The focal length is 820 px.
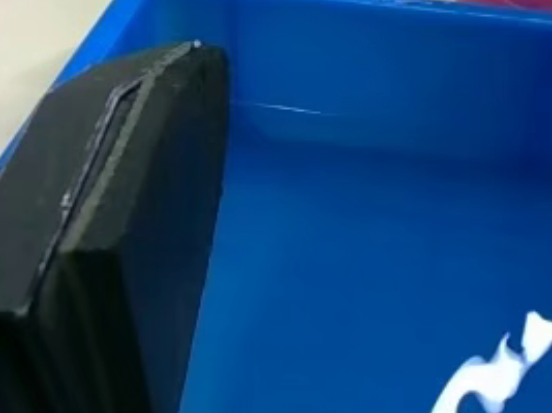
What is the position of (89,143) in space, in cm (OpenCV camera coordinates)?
(-1.5, -0.5, 6.9)

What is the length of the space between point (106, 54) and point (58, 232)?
215 millimetres

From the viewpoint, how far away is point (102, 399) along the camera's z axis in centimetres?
7.0

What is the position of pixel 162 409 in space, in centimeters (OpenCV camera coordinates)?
(-1.0, 1.8, 7.5)

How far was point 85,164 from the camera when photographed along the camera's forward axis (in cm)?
6.7

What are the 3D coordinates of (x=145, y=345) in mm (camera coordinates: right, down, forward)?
(-10, 11, 70)

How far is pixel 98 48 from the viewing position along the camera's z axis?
270mm

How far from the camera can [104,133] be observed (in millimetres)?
70

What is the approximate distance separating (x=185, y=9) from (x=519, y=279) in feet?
0.52

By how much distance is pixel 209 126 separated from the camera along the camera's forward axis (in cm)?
8.8

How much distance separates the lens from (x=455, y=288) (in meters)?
0.28

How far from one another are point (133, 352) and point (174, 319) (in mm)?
10

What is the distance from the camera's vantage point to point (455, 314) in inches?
10.80

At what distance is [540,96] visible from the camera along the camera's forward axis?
0.30 metres

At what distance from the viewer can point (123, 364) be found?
0.227ft

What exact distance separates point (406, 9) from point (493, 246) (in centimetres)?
9.5
